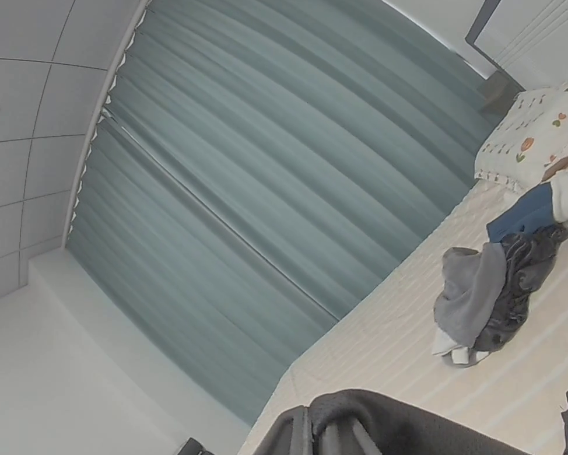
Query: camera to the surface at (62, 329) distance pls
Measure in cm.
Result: Around 265.1 cm.
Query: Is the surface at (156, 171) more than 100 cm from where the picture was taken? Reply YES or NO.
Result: YES
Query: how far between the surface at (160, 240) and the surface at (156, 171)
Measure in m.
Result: Just about 0.556 m.
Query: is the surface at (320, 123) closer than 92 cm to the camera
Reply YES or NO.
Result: NO
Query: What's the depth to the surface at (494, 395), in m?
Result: 0.356 m, roughly.
